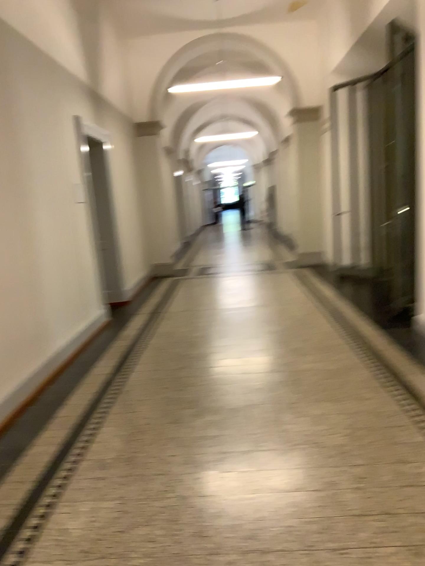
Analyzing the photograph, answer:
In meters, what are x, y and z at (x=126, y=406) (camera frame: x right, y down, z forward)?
(-0.63, 0.91, 3.44)

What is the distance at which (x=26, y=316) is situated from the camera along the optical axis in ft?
12.5

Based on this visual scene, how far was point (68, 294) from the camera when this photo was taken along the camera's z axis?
4.73 m

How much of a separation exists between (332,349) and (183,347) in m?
1.44

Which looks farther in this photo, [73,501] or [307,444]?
[307,444]

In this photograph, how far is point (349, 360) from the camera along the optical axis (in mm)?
4043

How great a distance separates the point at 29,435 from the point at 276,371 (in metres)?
1.93

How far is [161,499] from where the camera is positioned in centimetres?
233

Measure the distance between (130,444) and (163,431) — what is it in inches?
9.2

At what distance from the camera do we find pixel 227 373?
3941 millimetres

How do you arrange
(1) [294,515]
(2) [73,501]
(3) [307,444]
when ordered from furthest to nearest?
1. (3) [307,444]
2. (2) [73,501]
3. (1) [294,515]

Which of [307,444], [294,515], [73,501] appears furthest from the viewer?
[307,444]

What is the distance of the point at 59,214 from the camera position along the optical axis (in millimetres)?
4613

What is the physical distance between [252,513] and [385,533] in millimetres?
577

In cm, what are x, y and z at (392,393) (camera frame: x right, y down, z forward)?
(127, 80, 335)

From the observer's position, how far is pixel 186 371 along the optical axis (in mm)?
4059

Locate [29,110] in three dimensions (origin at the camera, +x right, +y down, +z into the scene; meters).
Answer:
(-1.62, -1.50, 4.14)

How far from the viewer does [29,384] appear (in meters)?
3.72

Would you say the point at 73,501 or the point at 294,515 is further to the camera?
the point at 73,501

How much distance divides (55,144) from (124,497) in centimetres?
353

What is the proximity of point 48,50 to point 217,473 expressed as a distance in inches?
171

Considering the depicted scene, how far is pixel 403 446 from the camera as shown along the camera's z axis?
8.67ft
